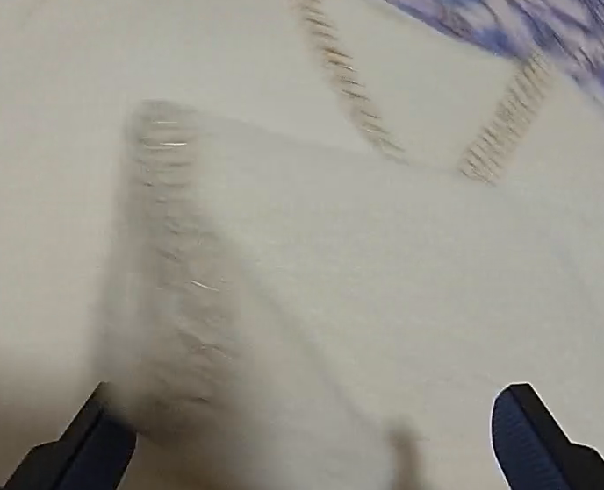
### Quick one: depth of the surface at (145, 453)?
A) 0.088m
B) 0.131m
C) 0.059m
B

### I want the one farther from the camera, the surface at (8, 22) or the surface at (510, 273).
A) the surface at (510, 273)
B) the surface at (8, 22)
A

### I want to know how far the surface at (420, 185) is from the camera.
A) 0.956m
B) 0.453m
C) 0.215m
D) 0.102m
C

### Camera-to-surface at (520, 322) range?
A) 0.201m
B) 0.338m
A

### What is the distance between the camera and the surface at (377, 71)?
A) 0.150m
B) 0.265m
B

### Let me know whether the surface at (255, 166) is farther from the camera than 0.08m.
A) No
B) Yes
B

